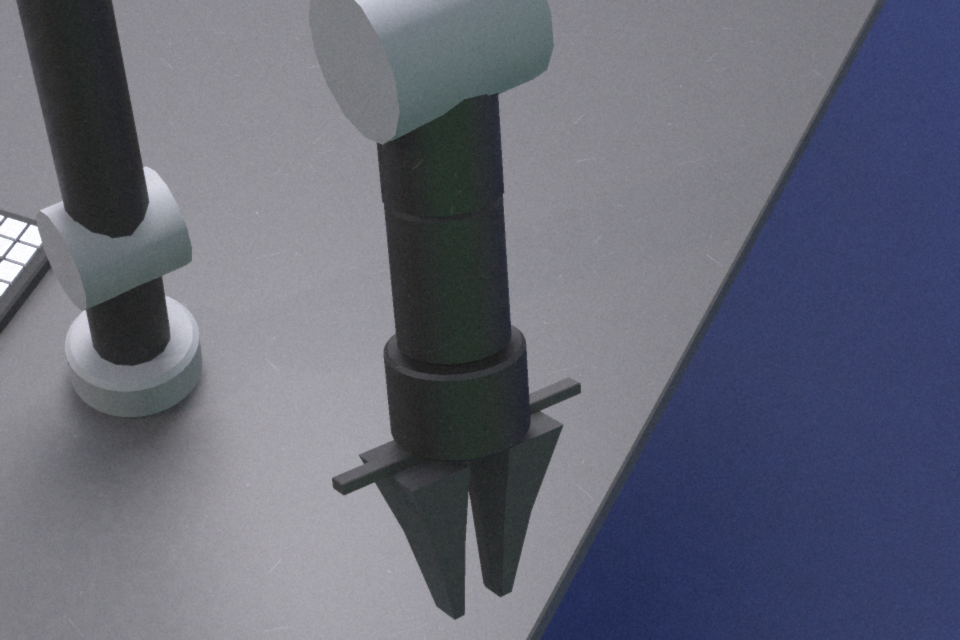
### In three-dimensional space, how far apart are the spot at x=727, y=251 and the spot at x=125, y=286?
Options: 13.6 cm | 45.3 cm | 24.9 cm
45.3 cm

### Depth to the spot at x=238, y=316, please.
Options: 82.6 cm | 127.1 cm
127.1 cm

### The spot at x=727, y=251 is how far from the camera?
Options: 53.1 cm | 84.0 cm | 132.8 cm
132.8 cm

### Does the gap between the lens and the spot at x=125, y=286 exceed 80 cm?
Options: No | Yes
Yes

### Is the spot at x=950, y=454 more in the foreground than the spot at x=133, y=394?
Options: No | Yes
No

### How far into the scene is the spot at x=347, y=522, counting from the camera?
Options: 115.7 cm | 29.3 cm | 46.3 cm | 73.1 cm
115.7 cm

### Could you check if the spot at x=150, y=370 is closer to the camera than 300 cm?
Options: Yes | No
Yes

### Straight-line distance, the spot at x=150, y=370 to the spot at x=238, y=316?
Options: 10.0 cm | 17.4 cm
10.0 cm

